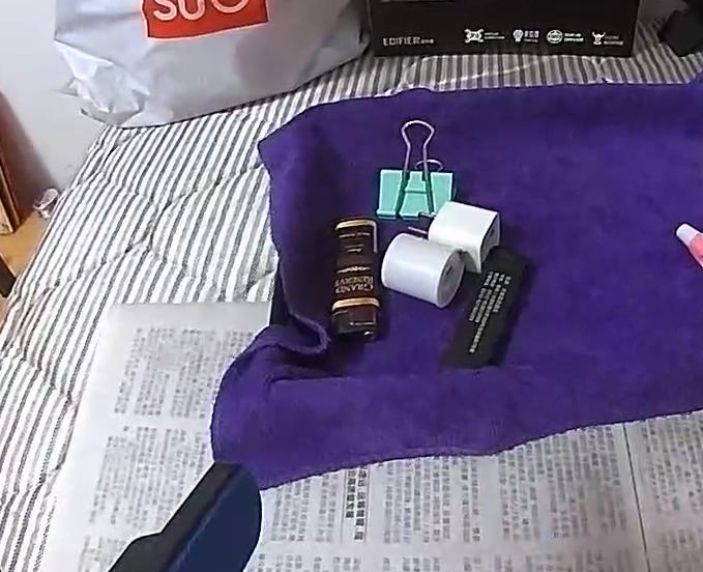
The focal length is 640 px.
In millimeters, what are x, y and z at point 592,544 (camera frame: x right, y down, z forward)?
(91, 103, 223)

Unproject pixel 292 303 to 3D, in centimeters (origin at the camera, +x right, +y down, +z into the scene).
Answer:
(-2.8, 0.8, 29.8)

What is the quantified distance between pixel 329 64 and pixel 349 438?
319 millimetres

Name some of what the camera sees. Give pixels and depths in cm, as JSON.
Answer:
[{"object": "purple towel", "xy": [597, 197], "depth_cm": 34.4}, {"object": "teal binder clip", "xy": [416, 187], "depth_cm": 35.0}, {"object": "dark brown tube", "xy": [354, 280], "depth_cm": 31.9}, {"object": "flat black bar", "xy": [489, 306], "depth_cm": 29.2}]

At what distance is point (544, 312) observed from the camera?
0.977ft

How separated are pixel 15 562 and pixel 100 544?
54 millimetres

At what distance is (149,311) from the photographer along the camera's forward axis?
345 millimetres

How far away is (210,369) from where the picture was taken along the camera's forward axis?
0.314 m

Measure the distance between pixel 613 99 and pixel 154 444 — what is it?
329mm

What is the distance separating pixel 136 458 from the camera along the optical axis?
0.941 feet

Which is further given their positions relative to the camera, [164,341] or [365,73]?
[365,73]

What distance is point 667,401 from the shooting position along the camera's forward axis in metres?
0.245

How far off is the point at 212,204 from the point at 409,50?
0.205 m

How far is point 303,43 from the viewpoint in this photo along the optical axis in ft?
1.456

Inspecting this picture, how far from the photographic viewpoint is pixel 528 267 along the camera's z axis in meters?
0.318

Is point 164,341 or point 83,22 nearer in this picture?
point 164,341

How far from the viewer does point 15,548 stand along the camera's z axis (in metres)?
0.265

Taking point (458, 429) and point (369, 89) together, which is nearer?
point (458, 429)
